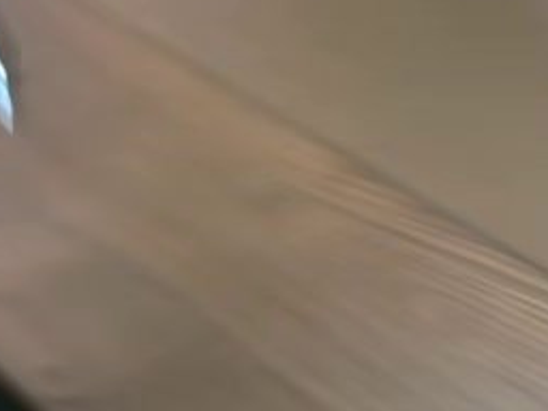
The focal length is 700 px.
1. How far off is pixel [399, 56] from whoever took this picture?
42.8 centimetres.
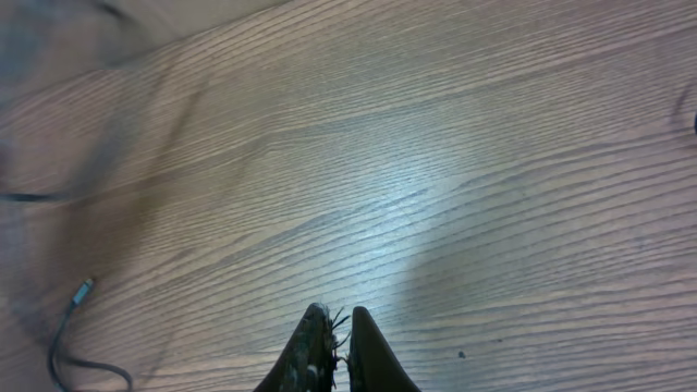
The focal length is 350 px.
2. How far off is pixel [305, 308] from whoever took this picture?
35.8 centimetres.
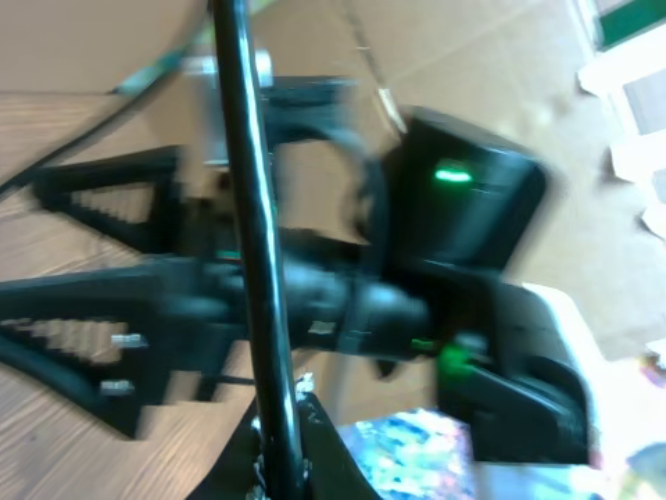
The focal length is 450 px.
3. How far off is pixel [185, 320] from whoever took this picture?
13.4 centimetres.
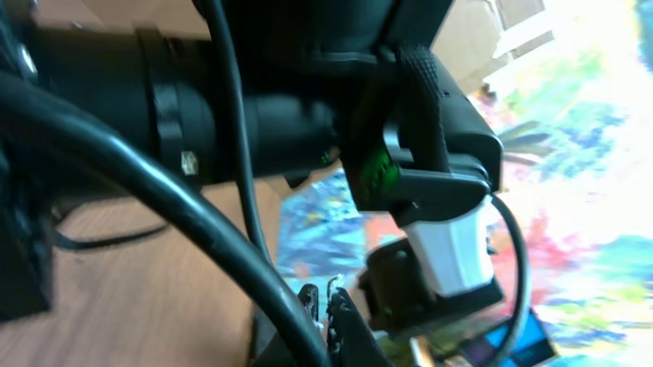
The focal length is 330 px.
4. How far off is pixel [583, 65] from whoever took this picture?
86.4 centimetres.
